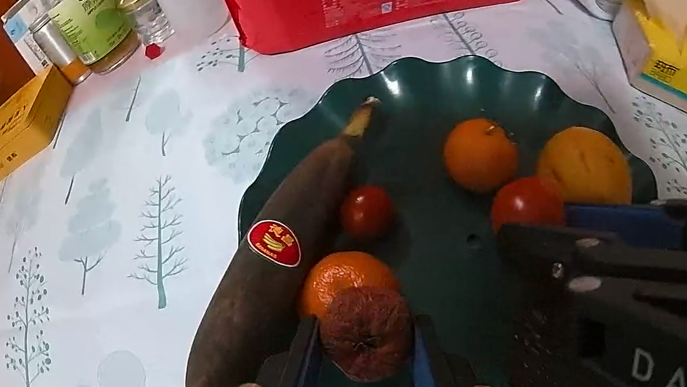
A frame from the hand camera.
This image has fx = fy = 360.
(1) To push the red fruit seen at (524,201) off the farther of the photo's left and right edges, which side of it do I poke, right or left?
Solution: right
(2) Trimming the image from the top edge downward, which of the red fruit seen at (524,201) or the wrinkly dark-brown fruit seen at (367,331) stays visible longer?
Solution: the wrinkly dark-brown fruit
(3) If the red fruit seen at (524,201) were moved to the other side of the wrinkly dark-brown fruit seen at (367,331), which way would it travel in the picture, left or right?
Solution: left
